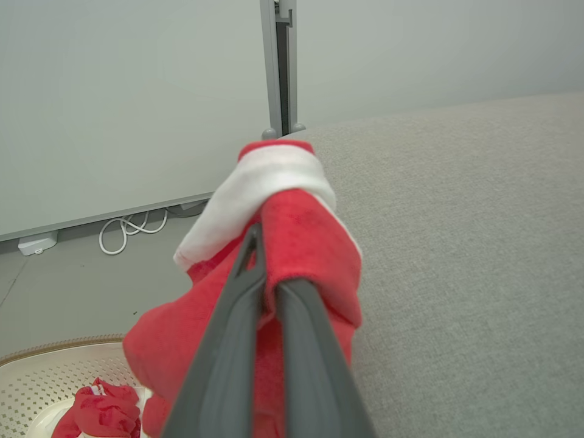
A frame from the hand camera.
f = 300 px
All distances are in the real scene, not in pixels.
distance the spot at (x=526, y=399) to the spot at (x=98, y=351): 53 centimetres.
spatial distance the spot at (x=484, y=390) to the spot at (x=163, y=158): 76 centimetres.
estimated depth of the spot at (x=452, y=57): 78 centimetres.
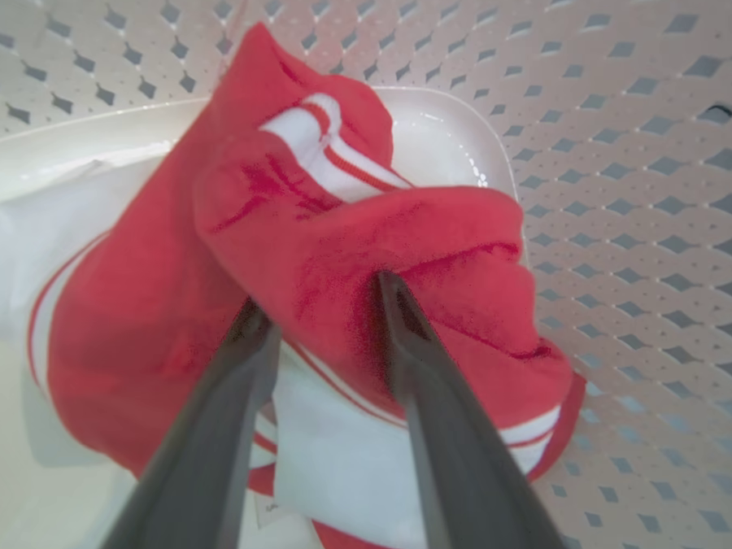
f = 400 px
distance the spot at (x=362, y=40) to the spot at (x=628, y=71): 7 centimetres.
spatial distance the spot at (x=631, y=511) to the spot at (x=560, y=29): 16 centimetres.
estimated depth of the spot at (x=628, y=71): 10 centimetres.
